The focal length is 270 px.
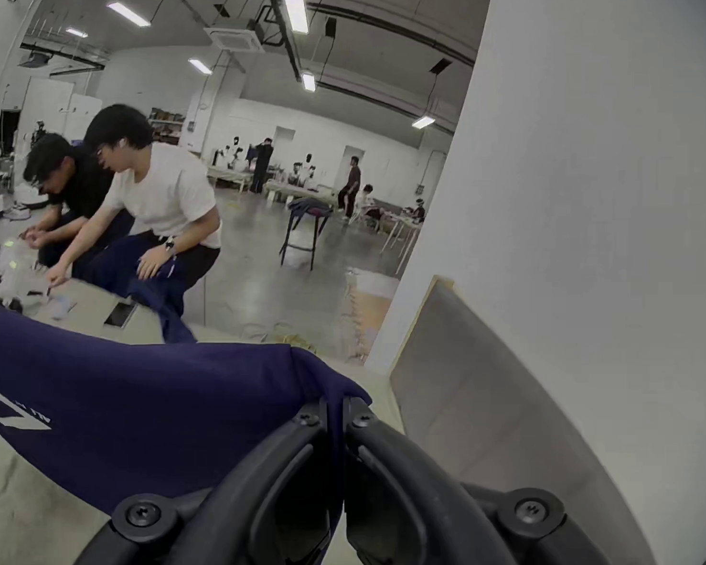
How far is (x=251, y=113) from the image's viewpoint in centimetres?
645.1

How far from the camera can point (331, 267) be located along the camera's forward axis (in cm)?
335.2

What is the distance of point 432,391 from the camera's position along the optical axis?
60.9 centimetres

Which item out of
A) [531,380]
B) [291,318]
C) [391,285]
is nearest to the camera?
[531,380]

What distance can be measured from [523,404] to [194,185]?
1.095 m

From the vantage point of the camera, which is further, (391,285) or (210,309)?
(391,285)

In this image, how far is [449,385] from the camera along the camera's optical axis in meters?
0.555

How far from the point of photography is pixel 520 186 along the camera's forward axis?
0.579 meters

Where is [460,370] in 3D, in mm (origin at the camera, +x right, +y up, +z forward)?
(230, -187, 535)

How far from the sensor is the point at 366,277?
3293 millimetres

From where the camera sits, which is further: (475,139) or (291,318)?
(291,318)

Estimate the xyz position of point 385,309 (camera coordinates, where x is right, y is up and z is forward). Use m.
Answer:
(0.311, -0.263, 2.594)

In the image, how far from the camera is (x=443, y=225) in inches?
38.50

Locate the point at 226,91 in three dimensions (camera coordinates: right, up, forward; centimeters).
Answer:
(-364.2, 566.2, 611.7)

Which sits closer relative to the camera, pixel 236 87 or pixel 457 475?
pixel 457 475

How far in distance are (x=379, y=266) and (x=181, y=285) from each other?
337.6 cm

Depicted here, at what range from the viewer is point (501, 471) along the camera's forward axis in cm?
32.8

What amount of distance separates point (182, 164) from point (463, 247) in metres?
1.007

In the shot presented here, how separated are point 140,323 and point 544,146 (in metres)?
1.217

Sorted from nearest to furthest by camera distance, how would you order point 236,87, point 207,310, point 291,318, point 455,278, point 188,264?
point 455,278, point 188,264, point 207,310, point 291,318, point 236,87

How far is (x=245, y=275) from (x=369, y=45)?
752.1 cm

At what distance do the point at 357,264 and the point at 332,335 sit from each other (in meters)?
2.022

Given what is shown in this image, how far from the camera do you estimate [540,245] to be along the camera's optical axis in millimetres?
482
